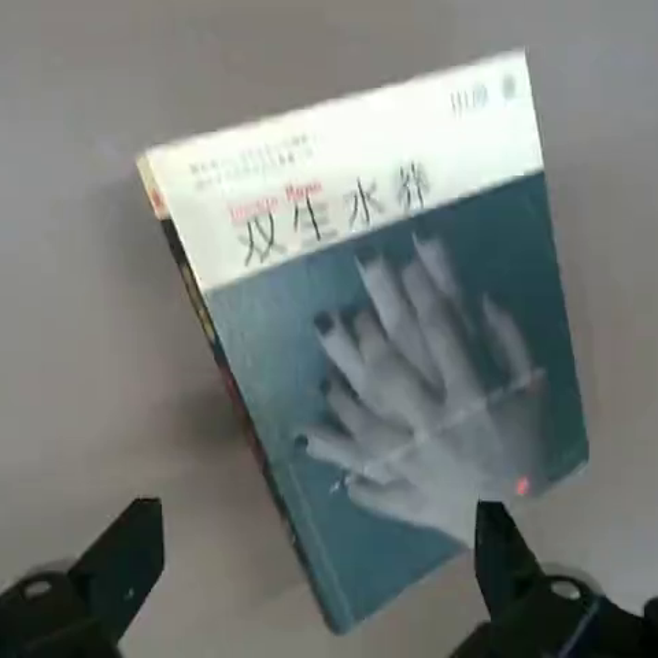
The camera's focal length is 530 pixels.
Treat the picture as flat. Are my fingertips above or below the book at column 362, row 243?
Below.
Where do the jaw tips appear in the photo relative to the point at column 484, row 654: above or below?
Above.
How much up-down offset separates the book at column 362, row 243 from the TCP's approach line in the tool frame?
Up by 0.080 meters.
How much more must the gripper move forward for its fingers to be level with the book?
0.068 meters.
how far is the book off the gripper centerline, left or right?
Right by 0.012 meters.
